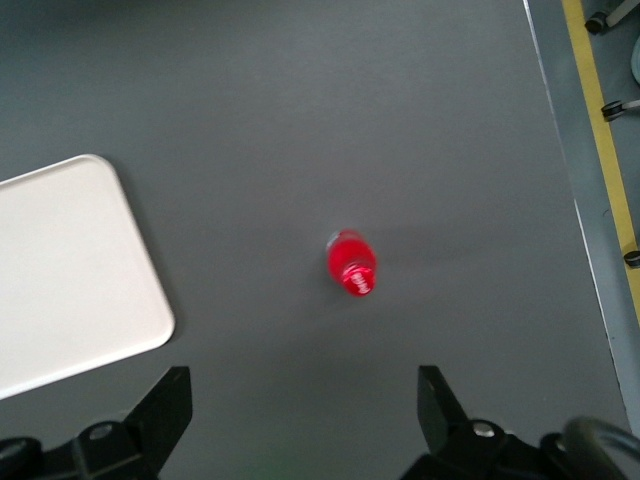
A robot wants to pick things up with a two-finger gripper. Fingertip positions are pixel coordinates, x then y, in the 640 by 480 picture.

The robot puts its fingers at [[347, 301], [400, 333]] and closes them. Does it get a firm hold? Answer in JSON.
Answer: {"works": false, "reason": "finger_hits_object"}

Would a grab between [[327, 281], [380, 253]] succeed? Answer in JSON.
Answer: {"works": true}

